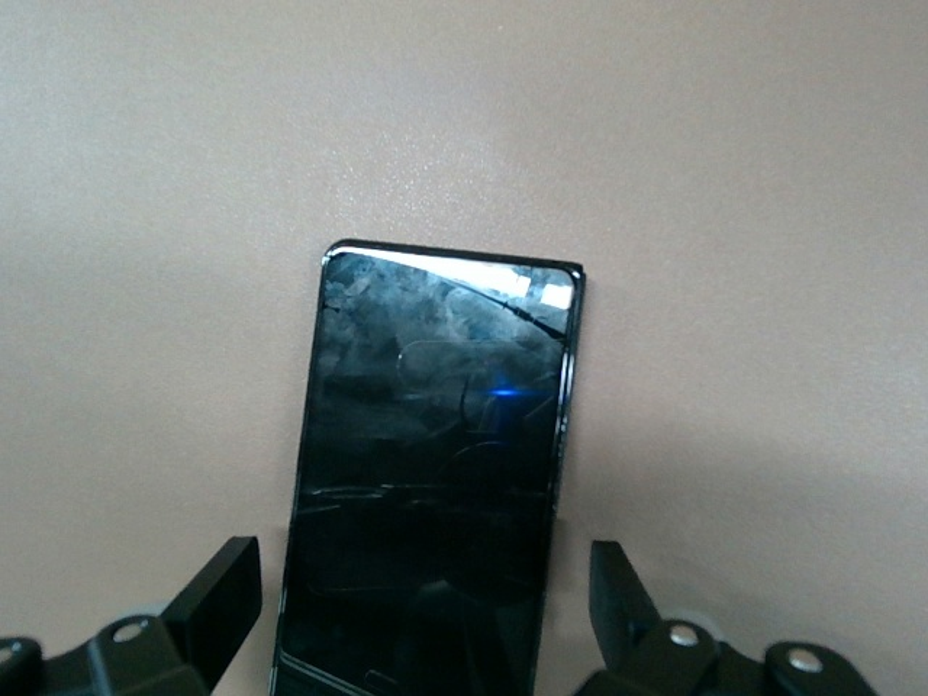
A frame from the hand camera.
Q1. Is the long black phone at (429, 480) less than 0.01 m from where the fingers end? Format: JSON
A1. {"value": false}

